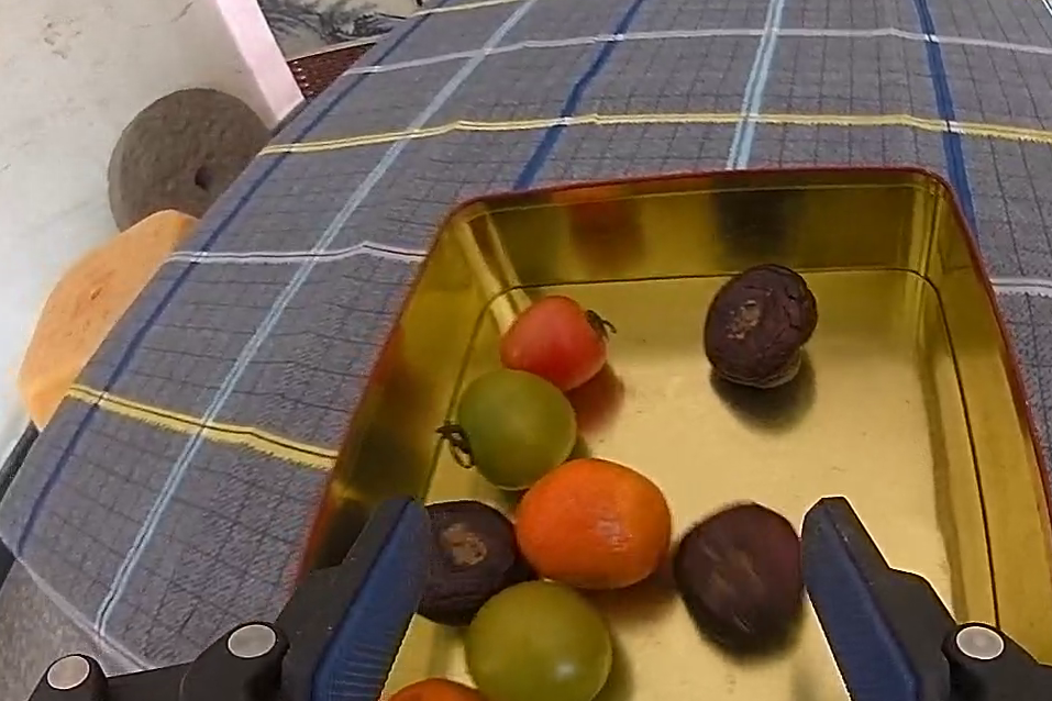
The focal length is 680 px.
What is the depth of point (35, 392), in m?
0.627
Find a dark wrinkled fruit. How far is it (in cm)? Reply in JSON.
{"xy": [764, 314], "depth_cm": 21.2}
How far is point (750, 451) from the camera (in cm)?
21.0
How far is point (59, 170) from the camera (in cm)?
110.1
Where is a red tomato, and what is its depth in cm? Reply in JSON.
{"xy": [556, 340], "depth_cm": 22.5}
